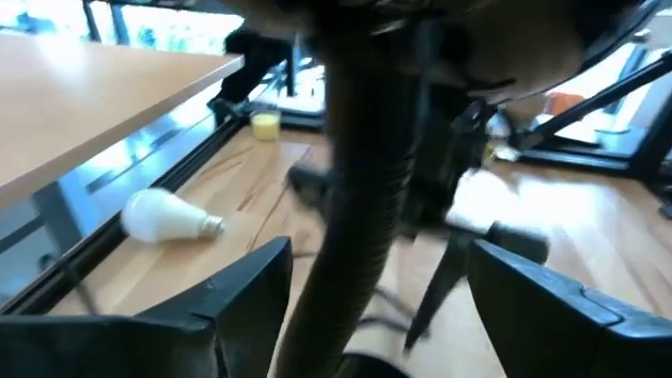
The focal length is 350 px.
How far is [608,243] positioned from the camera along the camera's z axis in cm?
43.9

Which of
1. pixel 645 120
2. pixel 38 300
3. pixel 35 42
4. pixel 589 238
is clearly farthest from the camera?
pixel 35 42

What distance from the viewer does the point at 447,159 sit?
7.71 inches

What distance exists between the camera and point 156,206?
389 millimetres

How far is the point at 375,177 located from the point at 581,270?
42.1cm

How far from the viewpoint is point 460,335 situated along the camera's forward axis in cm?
31.6

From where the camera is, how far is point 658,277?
0.394 m

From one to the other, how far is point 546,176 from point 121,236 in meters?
0.633

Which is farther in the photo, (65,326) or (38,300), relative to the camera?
(38,300)

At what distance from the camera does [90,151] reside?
0.461 metres

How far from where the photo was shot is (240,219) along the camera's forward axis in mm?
436

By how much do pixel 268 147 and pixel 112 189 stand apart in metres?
1.489

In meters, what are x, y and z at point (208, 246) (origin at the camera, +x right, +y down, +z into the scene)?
(-0.145, 0.065, 0.394)

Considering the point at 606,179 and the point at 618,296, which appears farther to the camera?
the point at 606,179

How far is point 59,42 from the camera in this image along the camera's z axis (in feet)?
2.846

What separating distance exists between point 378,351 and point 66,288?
0.299 m

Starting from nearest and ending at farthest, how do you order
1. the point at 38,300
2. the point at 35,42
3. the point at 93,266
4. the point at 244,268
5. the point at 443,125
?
the point at 244,268
the point at 443,125
the point at 38,300
the point at 93,266
the point at 35,42

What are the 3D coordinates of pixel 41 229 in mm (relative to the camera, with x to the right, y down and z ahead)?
(-711, 97, 829)

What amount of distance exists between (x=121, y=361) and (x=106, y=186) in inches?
80.21

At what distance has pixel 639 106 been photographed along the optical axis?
56.5 cm

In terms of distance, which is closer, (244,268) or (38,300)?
(244,268)

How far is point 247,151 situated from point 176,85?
0.216m

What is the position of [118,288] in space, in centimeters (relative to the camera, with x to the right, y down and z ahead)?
(-21.3, 9.8, 33.6)
